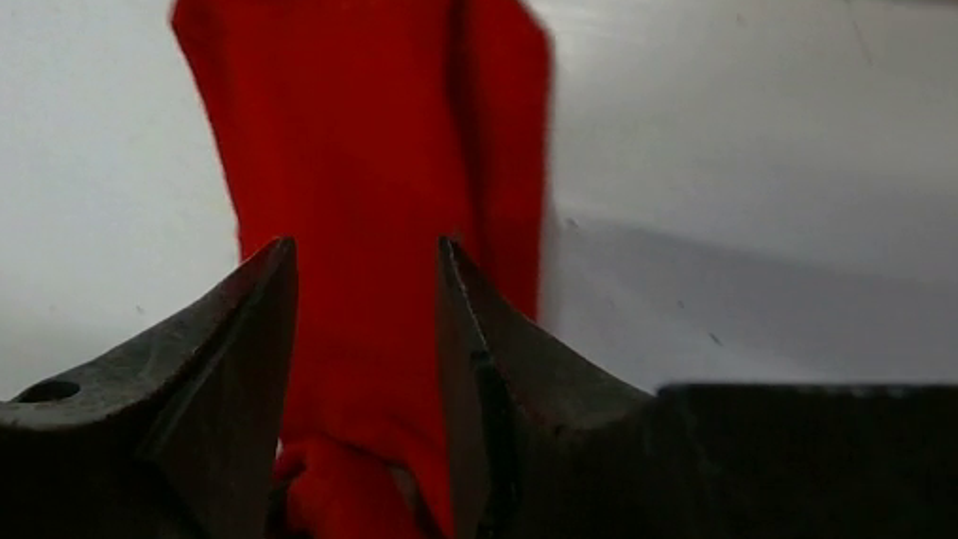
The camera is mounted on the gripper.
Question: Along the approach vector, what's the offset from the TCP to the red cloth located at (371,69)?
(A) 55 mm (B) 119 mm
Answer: A

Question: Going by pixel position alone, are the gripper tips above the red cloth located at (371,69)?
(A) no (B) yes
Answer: A

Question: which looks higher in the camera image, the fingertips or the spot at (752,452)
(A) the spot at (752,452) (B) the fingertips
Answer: B

